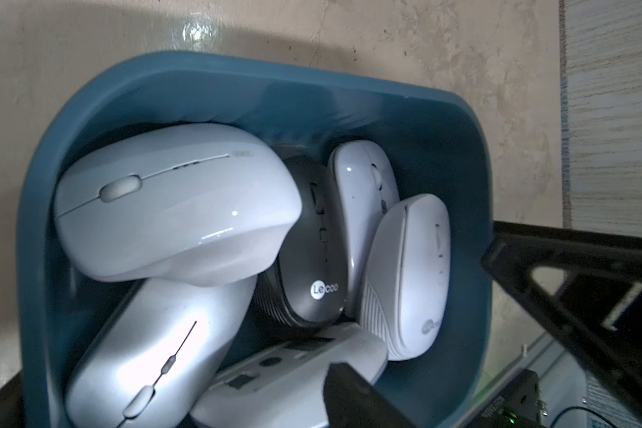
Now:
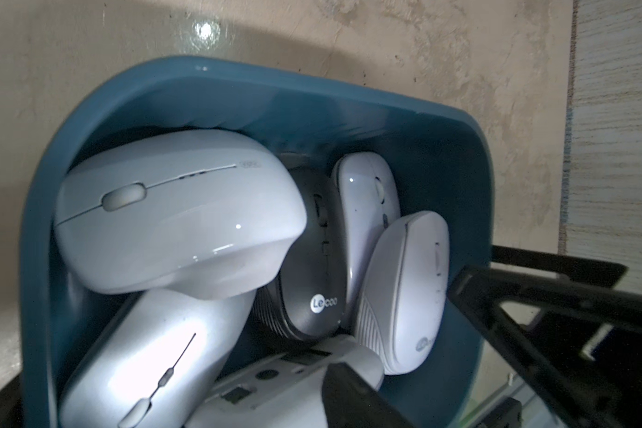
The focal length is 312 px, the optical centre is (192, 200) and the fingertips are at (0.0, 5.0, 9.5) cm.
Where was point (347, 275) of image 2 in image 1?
[348, 262]
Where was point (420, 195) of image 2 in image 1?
[417, 179]
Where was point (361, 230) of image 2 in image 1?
[360, 217]
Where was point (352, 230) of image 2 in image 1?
[351, 217]
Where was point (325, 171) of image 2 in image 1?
[321, 160]
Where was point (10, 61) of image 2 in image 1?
[5, 50]
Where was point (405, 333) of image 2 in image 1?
[410, 316]
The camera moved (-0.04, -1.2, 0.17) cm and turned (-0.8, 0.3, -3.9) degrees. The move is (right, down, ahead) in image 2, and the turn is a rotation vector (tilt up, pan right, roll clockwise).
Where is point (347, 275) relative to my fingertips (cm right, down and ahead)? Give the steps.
Same point in image 1: (348, 262)
Lens distortion: small, but non-square pixels can throw off triangulation
Depth by eye ≈ 16.0 cm
Right of the camera ≈ 8.0 cm
Down from the camera ≈ 3.6 cm
Offset = (right, down, depth) − fingertips = (8.0, 3.6, 16.0) − (0.0, 5.0, 9.5) = (8.0, -1.4, 6.5) cm
Between the fingers? no
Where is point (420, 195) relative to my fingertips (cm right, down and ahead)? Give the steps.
Same point in image 1: (417, 179)
Lens distortion: small, but non-square pixels can throw off triangulation
Depth by eye ≈ 19.2 cm
Right of the camera = (x − centre x) × depth ÷ focal length = (420 − 192) × 19.2 ÷ 312 = 14.0 cm
Down from the camera = (y − centre y) × depth ÷ focal length = (195 − 200) × 19.2 ÷ 312 = -0.3 cm
Offset = (right, down, depth) − fingertips = (14.0, -0.3, 19.2) − (0.0, 5.0, 9.5) = (14.0, -5.3, 9.7) cm
Between the fingers? no
